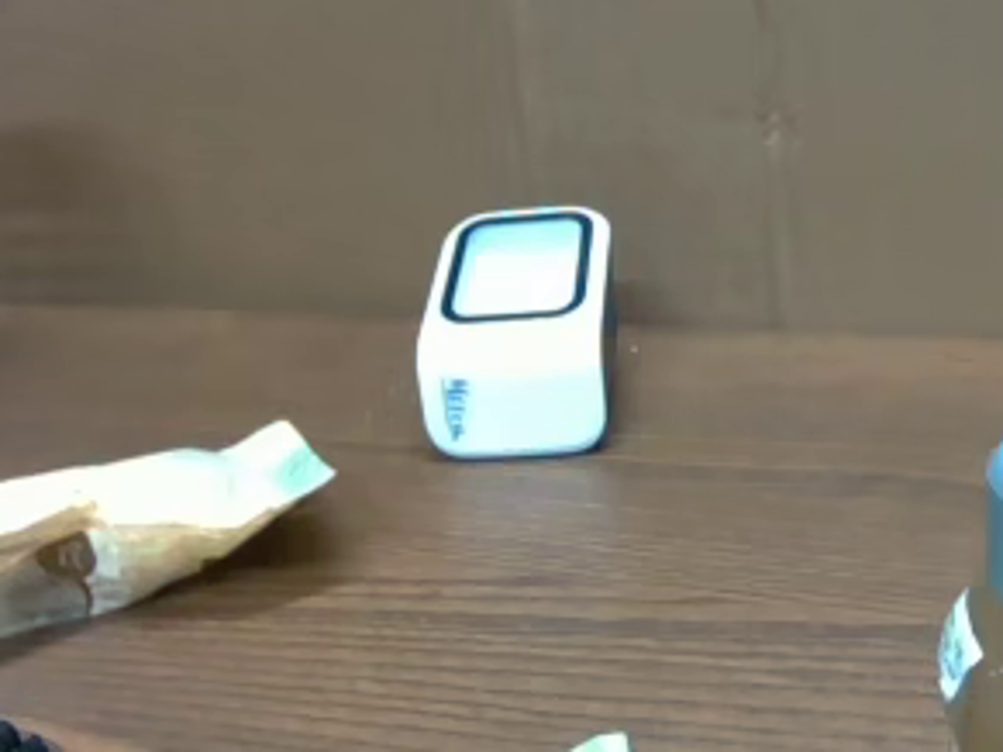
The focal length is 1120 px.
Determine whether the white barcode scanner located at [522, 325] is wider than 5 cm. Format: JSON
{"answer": true}
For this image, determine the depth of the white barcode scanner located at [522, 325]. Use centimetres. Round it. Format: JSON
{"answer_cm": 53}
